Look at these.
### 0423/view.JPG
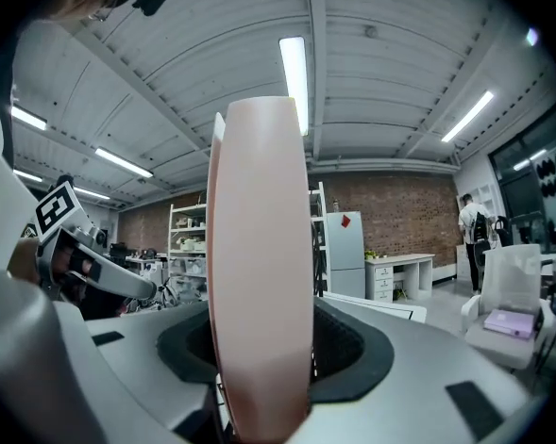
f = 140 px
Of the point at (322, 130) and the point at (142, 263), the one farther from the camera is the point at (142, 263).
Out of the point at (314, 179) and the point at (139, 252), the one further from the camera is the point at (139, 252).
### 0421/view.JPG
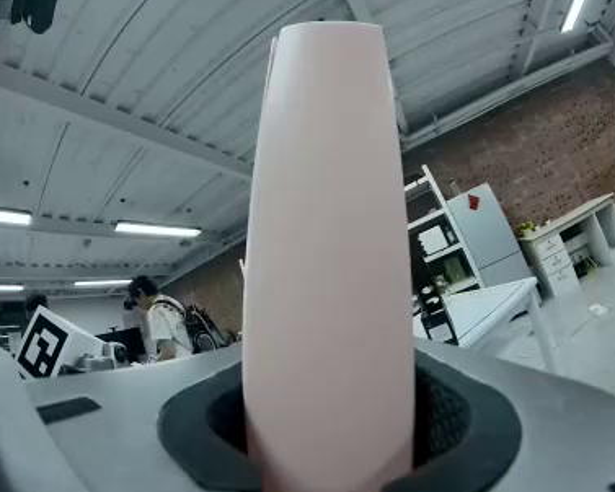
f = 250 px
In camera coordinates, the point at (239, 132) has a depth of 2.5 m.
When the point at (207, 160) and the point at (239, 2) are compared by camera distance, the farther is the point at (207, 160).
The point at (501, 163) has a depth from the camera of 2.7 m.
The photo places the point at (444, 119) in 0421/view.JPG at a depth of 2.6 m.
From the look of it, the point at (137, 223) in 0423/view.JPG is 3.8 m from the camera.
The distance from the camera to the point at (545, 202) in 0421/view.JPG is 2.4 m.
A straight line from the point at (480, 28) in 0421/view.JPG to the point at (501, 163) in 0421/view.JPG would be 1.8 m long.
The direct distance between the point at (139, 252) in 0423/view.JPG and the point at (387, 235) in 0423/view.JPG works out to 7.0 m.
